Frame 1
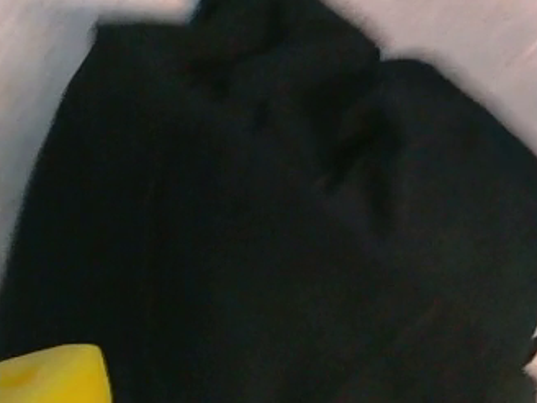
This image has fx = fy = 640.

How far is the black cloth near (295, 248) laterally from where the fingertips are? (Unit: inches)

Left 0.5 inches

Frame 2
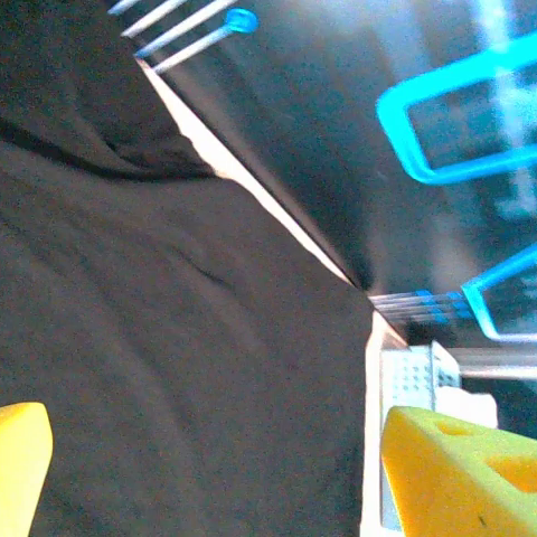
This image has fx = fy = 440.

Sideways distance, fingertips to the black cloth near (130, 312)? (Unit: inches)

Left 2.4 inches

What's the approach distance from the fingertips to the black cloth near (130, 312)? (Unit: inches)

Around 7.6 inches

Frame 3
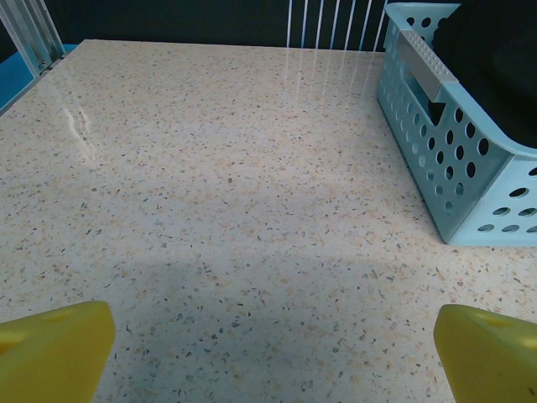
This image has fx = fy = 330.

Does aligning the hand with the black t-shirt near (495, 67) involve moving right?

Yes

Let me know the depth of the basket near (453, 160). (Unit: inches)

Around 7.5 inches

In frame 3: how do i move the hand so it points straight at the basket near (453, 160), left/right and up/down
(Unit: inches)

Right 4.1 inches; up 0.3 inches

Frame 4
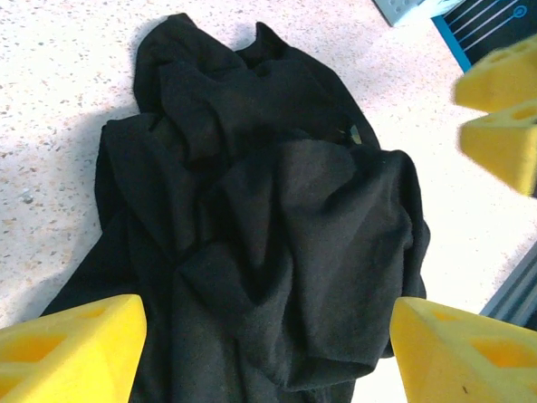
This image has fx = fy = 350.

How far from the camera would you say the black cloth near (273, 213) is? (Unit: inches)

Around 7.3 inches

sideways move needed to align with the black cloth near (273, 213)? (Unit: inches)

Right 0.1 inches

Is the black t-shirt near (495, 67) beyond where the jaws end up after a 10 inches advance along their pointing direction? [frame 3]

No

